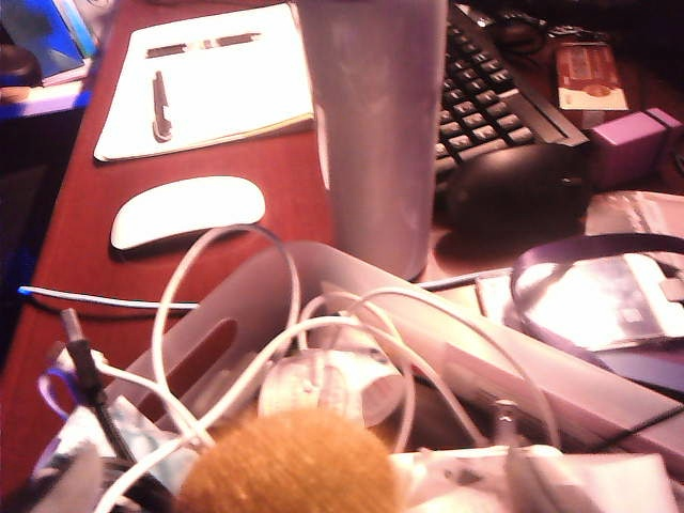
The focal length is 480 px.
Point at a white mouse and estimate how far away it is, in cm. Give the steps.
Location: (187, 210)
Edges: (113, 223), (261, 192)
Size in pixels = √((261 − 113)² + (223 − 192)²) = 151 px
Real size ≈ 11.4 cm
Distance = focal length × real size / size in pixels = 480 × 11.4 / 151 = 36.2 cm
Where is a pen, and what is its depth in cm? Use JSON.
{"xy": [228, 43], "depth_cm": 58.7}
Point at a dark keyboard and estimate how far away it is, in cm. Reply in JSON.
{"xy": [492, 102], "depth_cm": 38.8}
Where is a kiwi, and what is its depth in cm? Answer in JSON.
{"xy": [286, 463], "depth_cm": 13.0}
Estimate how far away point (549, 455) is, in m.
0.158
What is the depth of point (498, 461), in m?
0.162
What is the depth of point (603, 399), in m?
0.177
